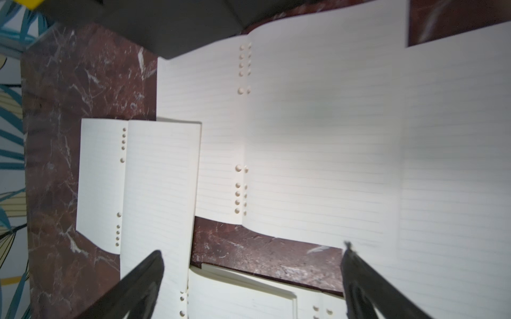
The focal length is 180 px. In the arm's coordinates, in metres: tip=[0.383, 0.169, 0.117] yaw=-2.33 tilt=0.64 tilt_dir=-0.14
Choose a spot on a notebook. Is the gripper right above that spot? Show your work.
Notebook: at (355, 142)
Going straight down, the gripper lands at: (290, 213)
Gap right in the image ≈ 0.061 m
Gap up in the image ≈ 0.068 m
Image right, in the arm's axes = (cos(yaw), sin(yaw)) = (cos(-2.33), sin(-2.33)) = (-0.688, -0.725)
Image up, in the arm's axes = (-sin(yaw), cos(yaw)) = (0.725, -0.688)
Move = gap right × image right + gap up × image up = 0.061 × (-0.688, -0.725) + 0.068 × (0.725, -0.688) = (0.007, -0.091) m
New position = tip + move = (0.383, 0.169) + (0.007, -0.091) = (0.390, 0.078) m
Length of the move = √(0.007² + (-0.091)²) = 0.091 m
Lined up (within 0.02 m)? 0.091 ≥ 0.02, so no
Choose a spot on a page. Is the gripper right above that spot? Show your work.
Page: at (103, 141)
Going straight down, the gripper lands at: (290, 213)
Gap right in the image ≈ -0.334 m
Gap up in the image ≈ 0.087 m
Image right, in the arm's axes = (cos(yaw), sin(yaw)) = (cos(-2.33), sin(-2.33)) = (-0.688, -0.725)
Image up, in the arm's axes = (-sin(yaw), cos(yaw)) = (0.725, -0.688)
Move = gap right × image right + gap up × image up = -0.334 × (-0.688, -0.725) + 0.087 × (0.725, -0.688) = (0.293, 0.182) m
New position = tip + move = (0.383, 0.169) + (0.293, 0.182) = (0.676, 0.351) m
Length of the move = √(0.293² + 0.182²) = 0.345 m
Lined up (within 0.02 m)? 0.345 ≥ 0.02, so no
